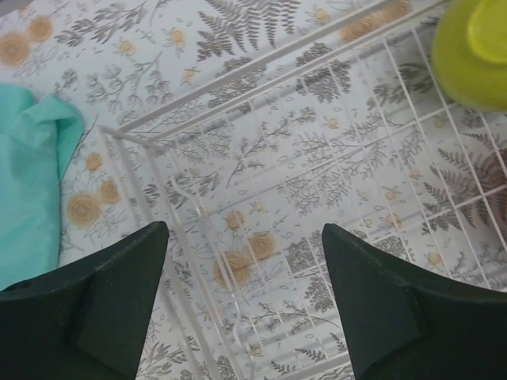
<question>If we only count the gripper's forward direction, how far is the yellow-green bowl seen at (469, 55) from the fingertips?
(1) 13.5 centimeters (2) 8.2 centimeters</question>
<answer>(1) 13.5 centimeters</answer>
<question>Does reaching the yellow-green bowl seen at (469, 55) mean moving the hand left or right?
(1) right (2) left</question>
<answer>(1) right</answer>
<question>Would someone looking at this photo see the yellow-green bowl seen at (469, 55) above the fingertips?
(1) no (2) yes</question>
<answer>(2) yes</answer>
